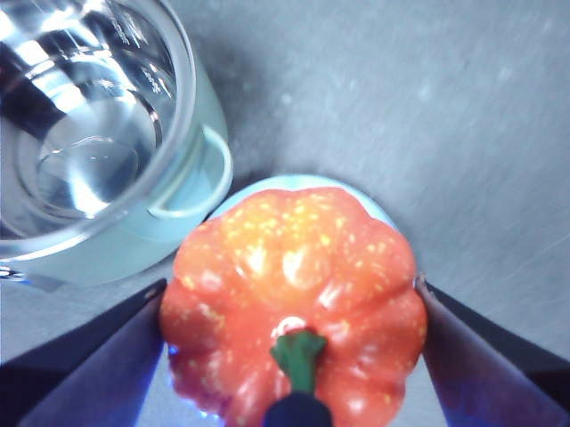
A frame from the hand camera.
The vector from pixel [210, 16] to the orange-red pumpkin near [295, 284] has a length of 43.4 cm.
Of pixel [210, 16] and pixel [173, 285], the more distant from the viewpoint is pixel [210, 16].
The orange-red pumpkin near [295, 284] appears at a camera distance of 10.2 cm.
